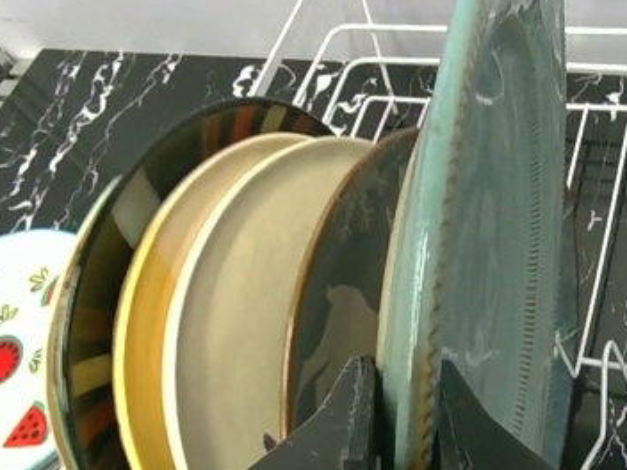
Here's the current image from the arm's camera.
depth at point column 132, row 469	11 in
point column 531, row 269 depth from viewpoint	9 in
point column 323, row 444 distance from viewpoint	4 in
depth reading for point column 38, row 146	28 in
